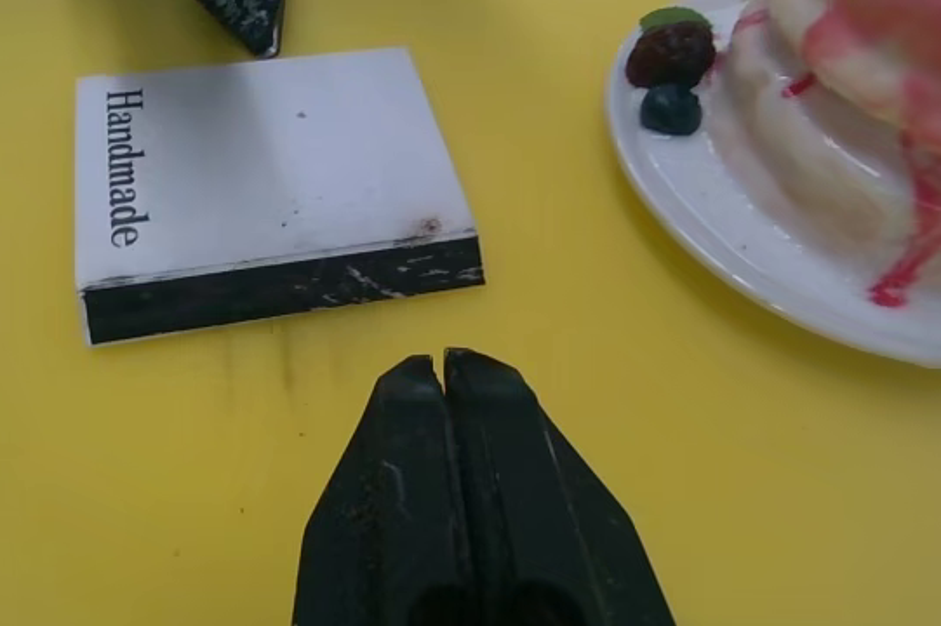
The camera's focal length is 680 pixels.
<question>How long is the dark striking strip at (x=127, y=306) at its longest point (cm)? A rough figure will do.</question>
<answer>8 cm.</answer>
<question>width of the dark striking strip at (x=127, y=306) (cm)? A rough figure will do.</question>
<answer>1 cm.</answer>
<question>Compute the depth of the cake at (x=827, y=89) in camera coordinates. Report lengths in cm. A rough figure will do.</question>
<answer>13 cm.</answer>
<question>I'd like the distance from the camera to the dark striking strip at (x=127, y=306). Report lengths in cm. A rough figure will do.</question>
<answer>14 cm.</answer>
